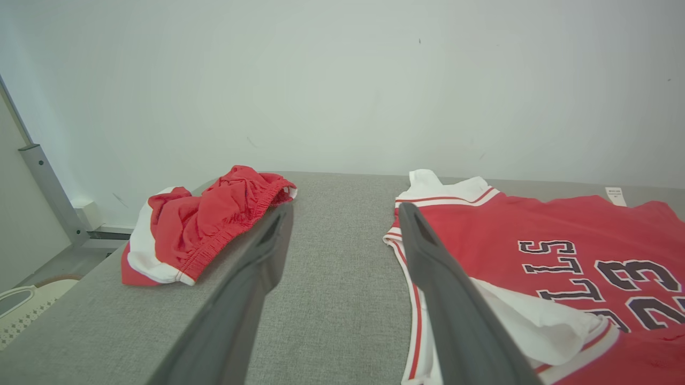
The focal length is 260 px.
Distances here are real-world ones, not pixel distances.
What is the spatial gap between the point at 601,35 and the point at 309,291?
0.750 metres

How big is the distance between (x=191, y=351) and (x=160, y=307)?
0.243m

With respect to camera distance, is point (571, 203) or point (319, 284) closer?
point (319, 284)

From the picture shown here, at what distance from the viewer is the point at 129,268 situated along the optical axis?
26.9cm

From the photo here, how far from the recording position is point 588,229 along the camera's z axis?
1.037 feet

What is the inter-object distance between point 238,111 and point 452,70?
0.498m

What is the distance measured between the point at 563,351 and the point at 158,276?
0.343m

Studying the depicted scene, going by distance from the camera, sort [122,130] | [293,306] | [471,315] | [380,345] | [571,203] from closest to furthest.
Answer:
1. [471,315]
2. [380,345]
3. [293,306]
4. [571,203]
5. [122,130]

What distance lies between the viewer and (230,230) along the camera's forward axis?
286 millimetres

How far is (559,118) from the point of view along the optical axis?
576 millimetres

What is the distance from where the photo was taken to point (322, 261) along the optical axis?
28.2cm

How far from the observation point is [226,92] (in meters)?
0.611

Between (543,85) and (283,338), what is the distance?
2.282ft

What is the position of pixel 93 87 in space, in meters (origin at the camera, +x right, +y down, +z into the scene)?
(-0.631, -0.295, 0.630)

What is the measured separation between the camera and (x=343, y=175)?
1.653 feet

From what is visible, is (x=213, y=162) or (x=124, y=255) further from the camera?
(x=213, y=162)

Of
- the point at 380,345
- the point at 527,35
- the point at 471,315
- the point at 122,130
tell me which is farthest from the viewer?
the point at 122,130

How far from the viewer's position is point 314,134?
63.7 centimetres

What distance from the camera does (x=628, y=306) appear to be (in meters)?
0.226

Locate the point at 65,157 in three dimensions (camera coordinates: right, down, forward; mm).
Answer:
(-815, -135, 728)

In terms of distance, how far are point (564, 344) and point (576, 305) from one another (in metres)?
0.080

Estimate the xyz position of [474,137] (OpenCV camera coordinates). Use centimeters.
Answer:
(31.1, -15.7, 61.0)
